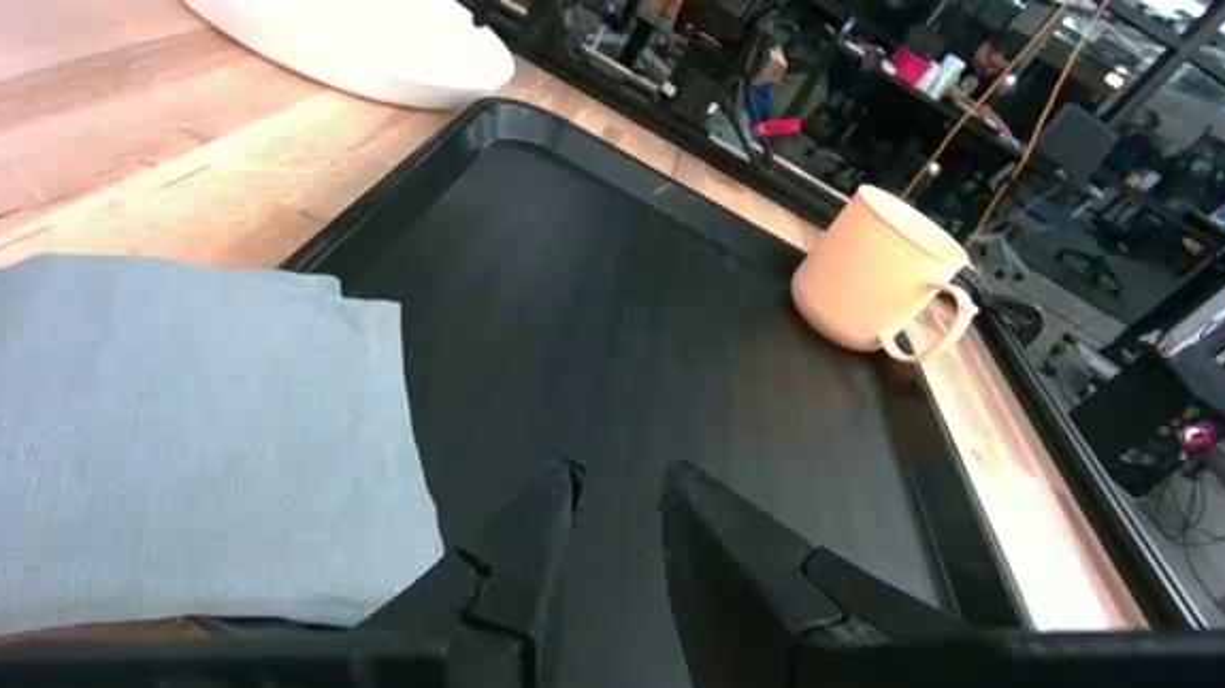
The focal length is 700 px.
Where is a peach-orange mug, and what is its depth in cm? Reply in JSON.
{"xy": [883, 263], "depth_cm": 43.9}
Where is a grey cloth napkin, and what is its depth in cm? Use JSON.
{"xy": [154, 467], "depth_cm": 18.3}
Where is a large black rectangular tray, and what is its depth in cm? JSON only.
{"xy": [614, 350], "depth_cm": 35.3}
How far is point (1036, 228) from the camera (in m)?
3.80
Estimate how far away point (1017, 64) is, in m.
3.24
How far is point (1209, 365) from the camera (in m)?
2.94
